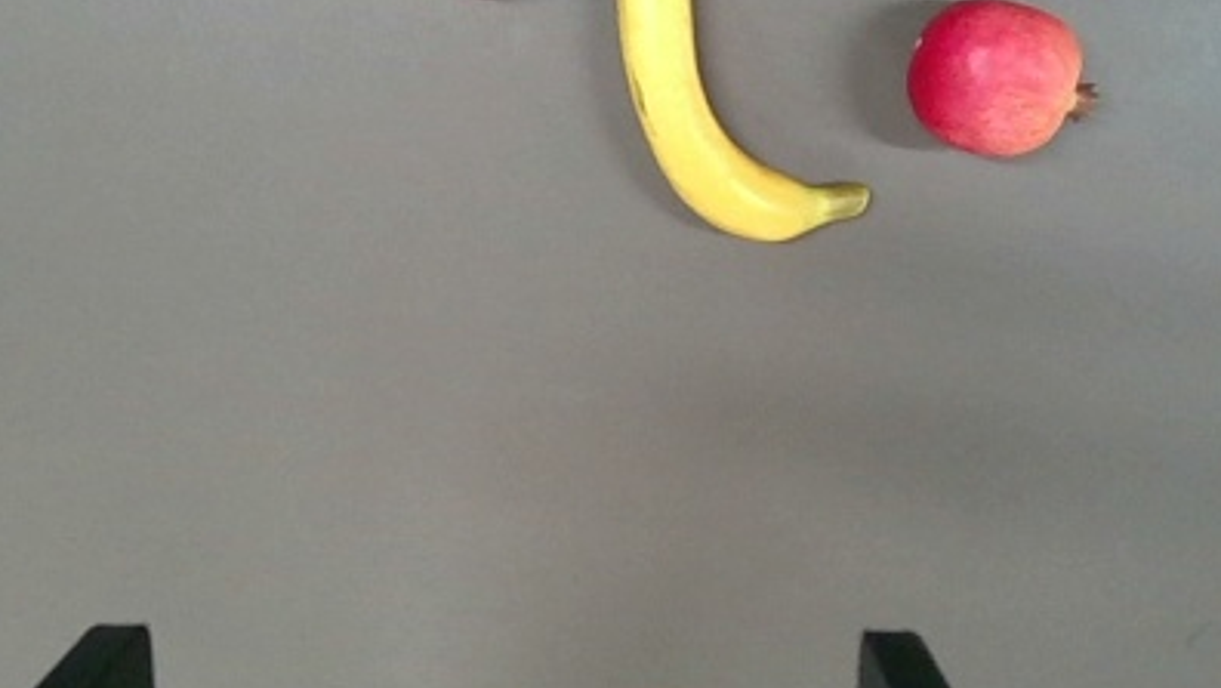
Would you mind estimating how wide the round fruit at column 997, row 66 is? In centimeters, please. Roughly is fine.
8 cm
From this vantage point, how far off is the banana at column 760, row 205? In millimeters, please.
596 mm
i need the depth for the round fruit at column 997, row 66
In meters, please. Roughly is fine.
0.55 m
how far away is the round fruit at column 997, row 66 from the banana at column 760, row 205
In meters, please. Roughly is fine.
0.13 m
